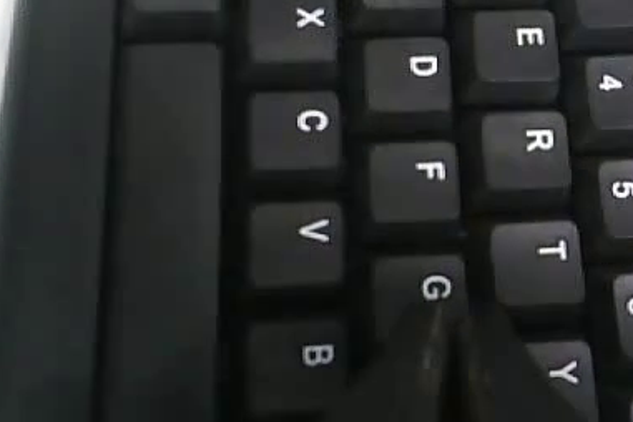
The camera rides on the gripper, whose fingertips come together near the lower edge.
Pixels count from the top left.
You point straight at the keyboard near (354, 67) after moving 1.6 centimetres to the left and 4.2 centimetres up.
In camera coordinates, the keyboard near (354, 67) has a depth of 13.9 centimetres.
